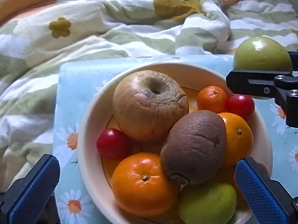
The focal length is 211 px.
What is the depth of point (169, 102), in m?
0.18
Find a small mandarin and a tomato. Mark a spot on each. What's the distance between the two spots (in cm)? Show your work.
Small mandarin: at (212, 100), depth ≈ 22.0 cm
Tomato: at (240, 106), depth ≈ 20.8 cm
Gap in the image plane ≈ 2.9 cm
Depth gap = 22.0 - 20.8 = 1.2 cm
Straight-line distance = √(gap in the image plane² + depth gap²) = √(2.9² + 1.2²) = 3.1 cm
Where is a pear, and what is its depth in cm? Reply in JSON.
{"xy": [262, 55], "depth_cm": 14.0}
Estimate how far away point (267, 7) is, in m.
0.77
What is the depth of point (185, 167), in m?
0.14
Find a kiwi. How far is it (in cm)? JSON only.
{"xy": [194, 147], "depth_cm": 14.5}
